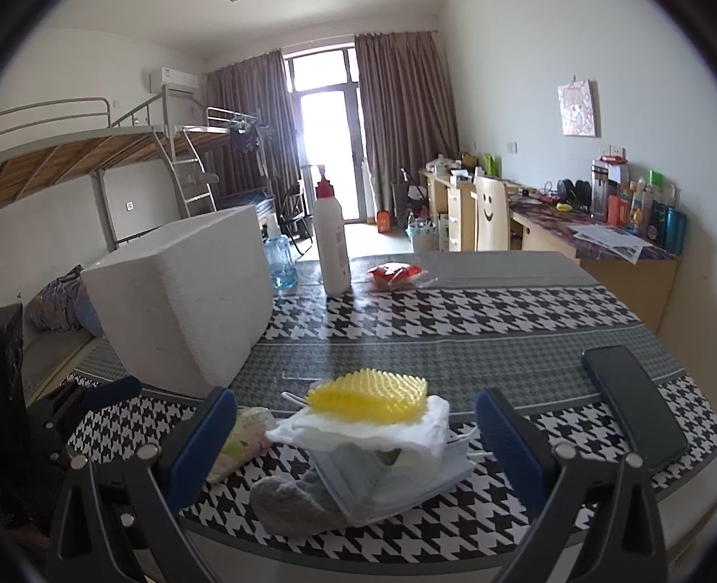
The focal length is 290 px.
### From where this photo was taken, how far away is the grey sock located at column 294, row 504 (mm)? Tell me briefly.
That's 130 mm.

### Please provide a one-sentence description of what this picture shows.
A two-jawed gripper is positioned over a patterned table holding a small pile of items, a white foam box, a bottle and a phone, with a bunk bed, desks and a bright glass door in the background.

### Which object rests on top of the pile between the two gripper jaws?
A yellow, bumpy-textured item

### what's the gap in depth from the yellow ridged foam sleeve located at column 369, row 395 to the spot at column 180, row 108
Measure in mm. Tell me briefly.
Close to 2512 mm.

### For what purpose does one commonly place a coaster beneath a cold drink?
To protect the surface from moisture

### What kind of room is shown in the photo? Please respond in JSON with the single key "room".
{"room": "dormitory-style bedroom"}

